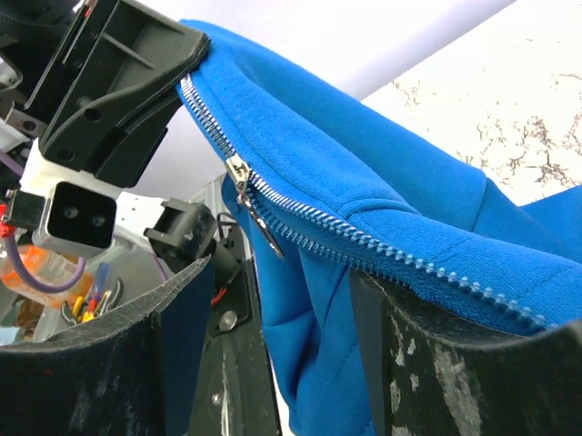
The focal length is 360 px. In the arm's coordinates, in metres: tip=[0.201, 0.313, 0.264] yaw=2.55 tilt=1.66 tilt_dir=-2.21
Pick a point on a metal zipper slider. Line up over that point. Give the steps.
Metal zipper slider: pixel (239, 170)
Spot straight below the gripper: (430, 426)
Offset right in the image ≈ 0.007 m (measured parallel to the ground, though from here the point appears left of the landing spot)
Offset up in the image ≈ 0.014 m
Image right, in the arm's axes = (cos(yaw), sin(yaw)) = (cos(2.55), sin(2.55)) = (-0.830, 0.558)
Image up, in the arm's axes = (-sin(yaw), cos(yaw)) = (-0.558, -0.830)
Move = offset right * image right + offset up * image up = 0.007 * (-0.830, 0.558) + 0.014 * (-0.558, -0.830) = (-0.014, -0.008) m
Target = tip + move = (0.201, 0.313) + (-0.014, -0.008) = (0.187, 0.305) m
Length of the move = sqrt((-0.014)^2 + (-0.008)^2) = 0.016 m
Lined up before the move (within 0.02 m)? 0.016 < 0.02, so yes
